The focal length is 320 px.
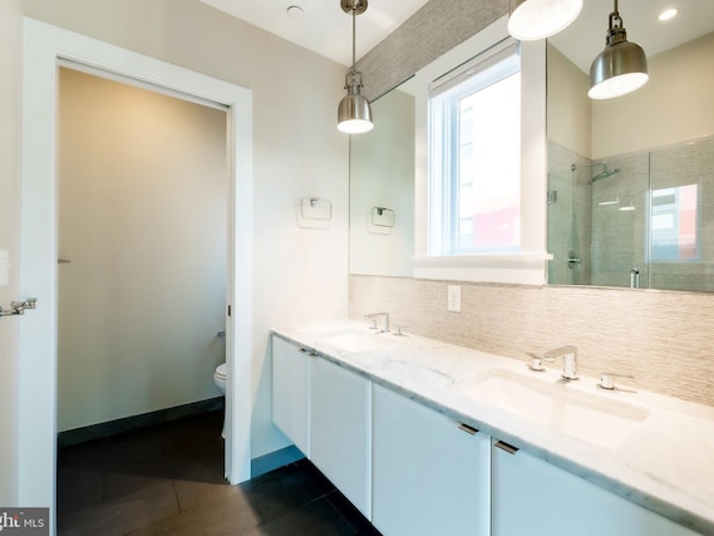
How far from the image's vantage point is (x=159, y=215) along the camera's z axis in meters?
2.46

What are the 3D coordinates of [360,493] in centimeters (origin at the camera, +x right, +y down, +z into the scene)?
(2, 85, 122)

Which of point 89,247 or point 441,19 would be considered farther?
point 89,247

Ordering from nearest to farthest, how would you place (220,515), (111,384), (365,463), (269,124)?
(365,463) < (220,515) < (269,124) < (111,384)

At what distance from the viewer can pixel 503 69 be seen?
1.46 metres

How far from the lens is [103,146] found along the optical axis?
2241 mm

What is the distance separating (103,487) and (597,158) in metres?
2.75

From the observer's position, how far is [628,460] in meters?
0.65

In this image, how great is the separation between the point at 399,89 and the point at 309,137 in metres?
0.62

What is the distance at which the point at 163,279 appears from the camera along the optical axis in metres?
2.48

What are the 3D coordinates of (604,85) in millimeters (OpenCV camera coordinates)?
(837, -614, 1078)

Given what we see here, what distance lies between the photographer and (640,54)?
100cm

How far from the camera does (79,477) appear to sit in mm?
1821

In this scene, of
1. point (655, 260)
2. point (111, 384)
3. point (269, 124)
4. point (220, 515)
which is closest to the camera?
point (655, 260)

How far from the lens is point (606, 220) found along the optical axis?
1.12 metres

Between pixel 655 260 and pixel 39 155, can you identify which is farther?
pixel 39 155

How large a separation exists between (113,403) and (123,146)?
70.4 inches

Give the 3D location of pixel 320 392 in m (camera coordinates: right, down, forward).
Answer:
(-0.16, 0.56, 1.46)

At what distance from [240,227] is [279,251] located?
26 centimetres

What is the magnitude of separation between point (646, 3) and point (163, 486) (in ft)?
9.47

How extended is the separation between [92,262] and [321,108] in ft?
6.09

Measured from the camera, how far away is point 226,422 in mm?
1820

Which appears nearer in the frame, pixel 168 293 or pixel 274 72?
pixel 274 72
